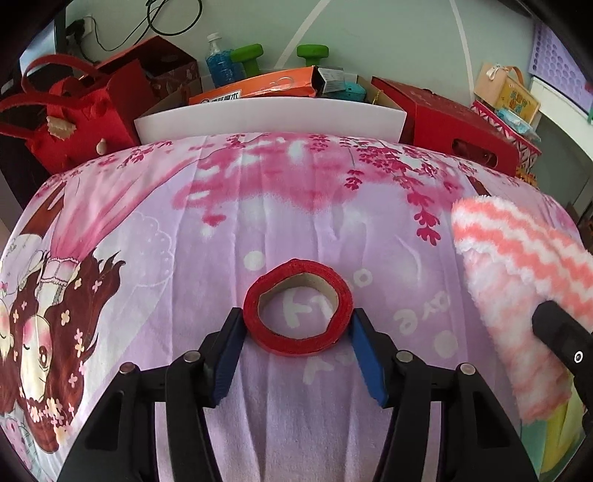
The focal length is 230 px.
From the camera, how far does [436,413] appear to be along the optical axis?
0.277 feet

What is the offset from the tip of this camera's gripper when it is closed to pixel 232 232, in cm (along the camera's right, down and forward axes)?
(-4.3, -5.0, 2.1)

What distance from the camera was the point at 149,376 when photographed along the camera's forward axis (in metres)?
0.066

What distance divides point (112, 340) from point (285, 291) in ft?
0.381

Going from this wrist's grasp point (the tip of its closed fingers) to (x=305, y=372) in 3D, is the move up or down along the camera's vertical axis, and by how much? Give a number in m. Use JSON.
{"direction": "down", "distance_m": 0.024}

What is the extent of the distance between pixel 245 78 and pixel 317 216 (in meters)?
0.468

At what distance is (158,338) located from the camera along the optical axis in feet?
0.344

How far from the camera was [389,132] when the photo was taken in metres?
0.267

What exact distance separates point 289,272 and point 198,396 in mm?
79

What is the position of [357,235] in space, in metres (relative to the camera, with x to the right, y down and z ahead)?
(0.044, -0.014, 0.157)

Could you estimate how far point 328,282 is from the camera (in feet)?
0.400

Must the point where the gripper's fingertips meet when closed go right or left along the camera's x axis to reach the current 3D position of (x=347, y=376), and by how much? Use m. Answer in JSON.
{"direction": "right", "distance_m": 0.027}

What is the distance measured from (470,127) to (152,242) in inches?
20.21

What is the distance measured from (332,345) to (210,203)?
136 mm

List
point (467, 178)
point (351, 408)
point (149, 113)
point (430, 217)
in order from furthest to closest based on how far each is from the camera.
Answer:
1. point (149, 113)
2. point (467, 178)
3. point (430, 217)
4. point (351, 408)

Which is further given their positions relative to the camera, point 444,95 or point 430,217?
point 444,95

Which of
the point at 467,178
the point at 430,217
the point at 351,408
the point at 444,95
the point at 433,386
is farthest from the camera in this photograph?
the point at 444,95

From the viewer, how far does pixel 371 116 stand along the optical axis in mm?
253

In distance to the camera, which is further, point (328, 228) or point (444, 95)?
point (444, 95)

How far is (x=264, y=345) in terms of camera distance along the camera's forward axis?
102mm

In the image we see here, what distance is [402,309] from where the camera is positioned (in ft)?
0.409

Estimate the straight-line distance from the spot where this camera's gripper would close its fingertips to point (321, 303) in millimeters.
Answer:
17

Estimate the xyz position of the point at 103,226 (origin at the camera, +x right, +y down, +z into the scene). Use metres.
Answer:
(-0.177, -0.026, 0.155)

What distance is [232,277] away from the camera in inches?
5.23

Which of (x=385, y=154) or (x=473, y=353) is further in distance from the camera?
(x=385, y=154)

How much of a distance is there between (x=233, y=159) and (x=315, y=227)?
4.55 inches

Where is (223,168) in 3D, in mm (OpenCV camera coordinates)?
(-68, -82, 197)
